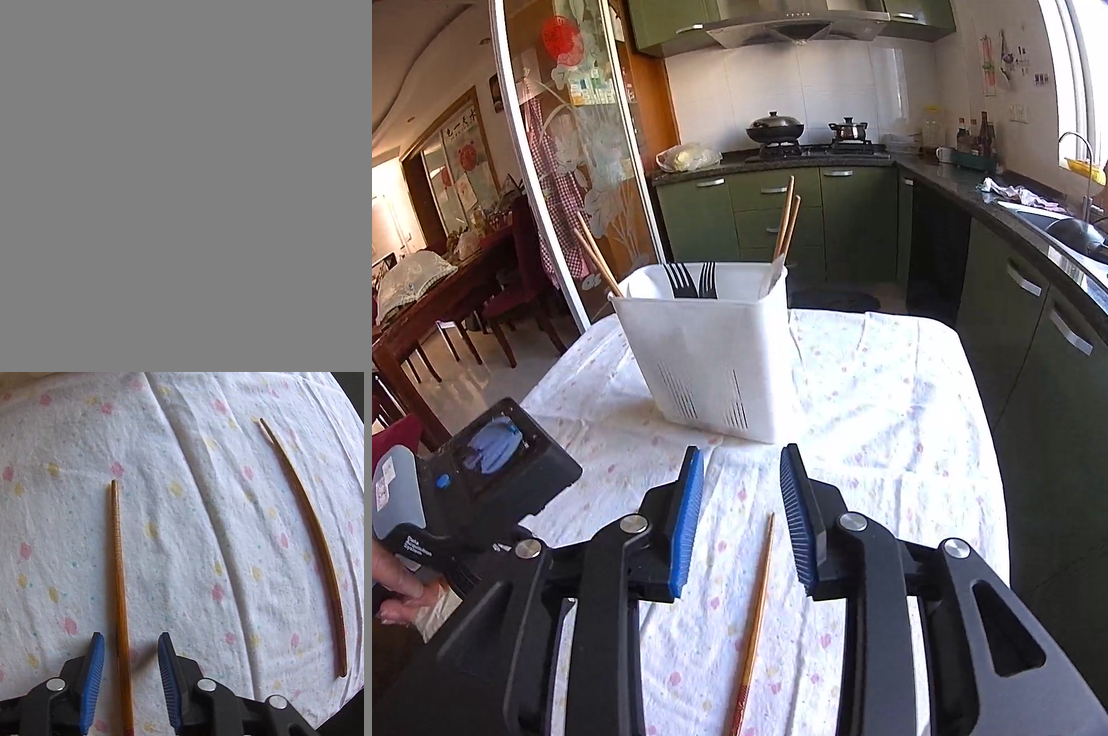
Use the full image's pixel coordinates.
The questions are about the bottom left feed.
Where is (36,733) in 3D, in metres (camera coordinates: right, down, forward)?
(-0.036, 0.048, 0.041)

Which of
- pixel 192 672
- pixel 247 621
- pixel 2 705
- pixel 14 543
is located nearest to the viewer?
pixel 2 705

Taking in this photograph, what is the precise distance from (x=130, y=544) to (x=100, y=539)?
0.052 feet

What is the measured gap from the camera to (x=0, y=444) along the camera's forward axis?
10.6cm

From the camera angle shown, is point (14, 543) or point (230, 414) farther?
point (230, 414)

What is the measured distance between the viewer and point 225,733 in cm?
5.2

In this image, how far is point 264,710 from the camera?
0.208ft

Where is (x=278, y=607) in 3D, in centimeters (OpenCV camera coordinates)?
(6.6, 3.3, 14.8)

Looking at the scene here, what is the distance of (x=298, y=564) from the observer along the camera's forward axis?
154 millimetres

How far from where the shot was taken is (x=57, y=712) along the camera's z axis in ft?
0.18

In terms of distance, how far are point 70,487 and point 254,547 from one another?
0.374 feet

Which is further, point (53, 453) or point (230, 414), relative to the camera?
point (230, 414)

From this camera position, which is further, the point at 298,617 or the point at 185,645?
the point at 298,617

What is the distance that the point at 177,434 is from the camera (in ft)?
0.44

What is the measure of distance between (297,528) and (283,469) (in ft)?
0.14

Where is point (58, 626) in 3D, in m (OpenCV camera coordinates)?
(-0.066, 0.039, 0.112)

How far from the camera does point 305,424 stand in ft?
0.55

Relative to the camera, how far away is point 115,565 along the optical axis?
0.398 ft

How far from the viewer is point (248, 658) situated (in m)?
0.14

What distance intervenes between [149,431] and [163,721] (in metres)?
0.18

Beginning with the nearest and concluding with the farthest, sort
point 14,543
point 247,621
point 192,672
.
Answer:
point 192,672 < point 14,543 < point 247,621

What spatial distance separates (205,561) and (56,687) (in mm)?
99

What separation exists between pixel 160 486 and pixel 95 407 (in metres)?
0.07
